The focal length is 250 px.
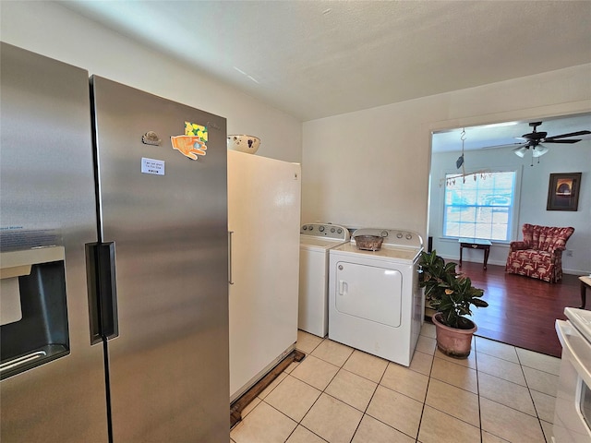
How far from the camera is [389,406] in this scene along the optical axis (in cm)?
170

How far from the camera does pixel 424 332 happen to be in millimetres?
2641

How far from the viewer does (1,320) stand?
663mm

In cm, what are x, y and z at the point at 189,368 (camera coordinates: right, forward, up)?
(-48, 112, -66)

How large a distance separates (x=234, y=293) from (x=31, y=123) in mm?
1183

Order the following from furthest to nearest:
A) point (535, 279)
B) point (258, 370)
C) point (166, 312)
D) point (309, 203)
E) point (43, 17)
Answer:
point (535, 279)
point (309, 203)
point (258, 370)
point (43, 17)
point (166, 312)

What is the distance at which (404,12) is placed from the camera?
53.8 inches

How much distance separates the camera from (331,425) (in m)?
1.56

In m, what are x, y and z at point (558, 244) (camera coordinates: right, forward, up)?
(4.71, 4.45, -0.41)

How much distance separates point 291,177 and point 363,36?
103cm

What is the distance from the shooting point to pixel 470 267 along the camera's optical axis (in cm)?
534

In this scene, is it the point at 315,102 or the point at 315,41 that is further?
the point at 315,102

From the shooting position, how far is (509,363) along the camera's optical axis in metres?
2.14

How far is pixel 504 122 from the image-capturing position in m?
2.19

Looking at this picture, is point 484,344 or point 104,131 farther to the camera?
point 484,344

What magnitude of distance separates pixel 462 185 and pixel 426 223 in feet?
13.7

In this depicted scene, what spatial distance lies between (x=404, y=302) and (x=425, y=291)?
492 millimetres

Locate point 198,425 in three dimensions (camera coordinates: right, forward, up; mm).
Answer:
(-458, 1168, -961)

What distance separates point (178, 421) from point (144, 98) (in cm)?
133

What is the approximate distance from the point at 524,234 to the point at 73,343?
22.3 feet

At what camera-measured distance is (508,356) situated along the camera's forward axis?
7.30 feet

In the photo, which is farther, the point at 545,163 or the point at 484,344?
the point at 545,163

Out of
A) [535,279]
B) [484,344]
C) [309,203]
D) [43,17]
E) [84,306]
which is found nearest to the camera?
[84,306]
